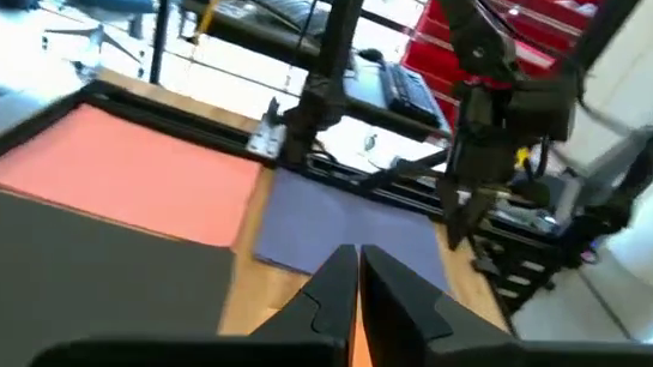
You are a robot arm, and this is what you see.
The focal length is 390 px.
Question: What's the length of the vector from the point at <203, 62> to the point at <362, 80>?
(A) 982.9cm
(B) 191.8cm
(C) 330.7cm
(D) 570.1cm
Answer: B

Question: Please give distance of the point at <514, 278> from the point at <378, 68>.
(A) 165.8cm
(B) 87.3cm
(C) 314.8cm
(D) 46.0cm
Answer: B

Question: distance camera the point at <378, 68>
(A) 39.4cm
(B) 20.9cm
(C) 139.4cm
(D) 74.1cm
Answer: C

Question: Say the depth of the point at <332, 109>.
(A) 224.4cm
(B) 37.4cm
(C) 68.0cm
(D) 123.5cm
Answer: C

